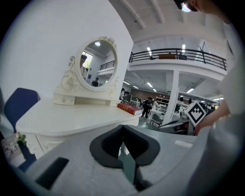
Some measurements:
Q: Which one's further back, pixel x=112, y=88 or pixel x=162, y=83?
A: Pixel x=162, y=83, by depth.
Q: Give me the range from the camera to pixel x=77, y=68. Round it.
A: About 43 cm.
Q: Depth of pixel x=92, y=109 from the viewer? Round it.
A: Estimated at 44 cm.
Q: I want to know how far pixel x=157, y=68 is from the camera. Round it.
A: Maybe 224 cm.
